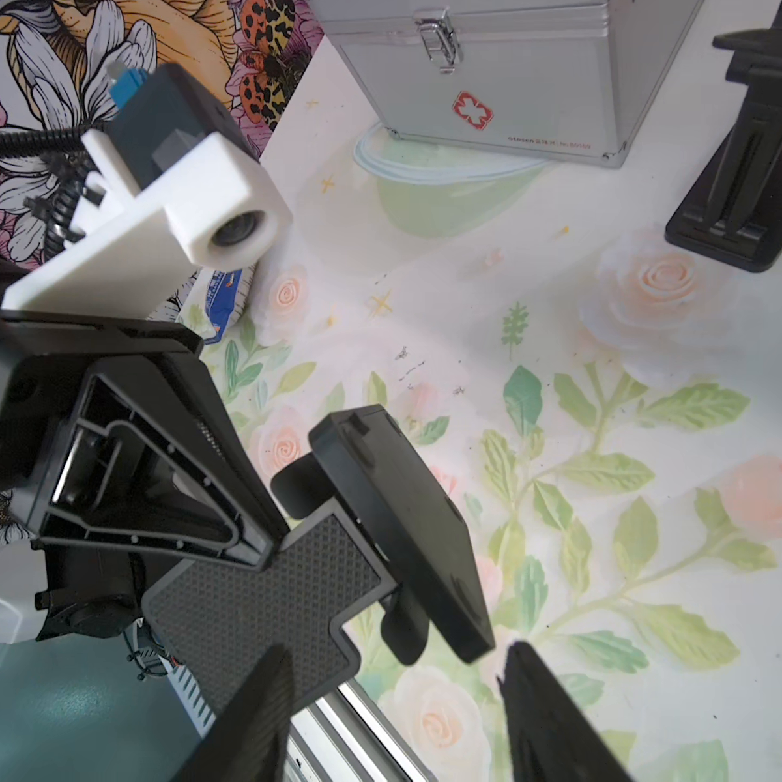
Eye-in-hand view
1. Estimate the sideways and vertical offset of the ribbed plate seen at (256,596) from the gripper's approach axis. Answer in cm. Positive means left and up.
(+5.0, -3.4)
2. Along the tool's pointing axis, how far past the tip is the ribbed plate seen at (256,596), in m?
0.046
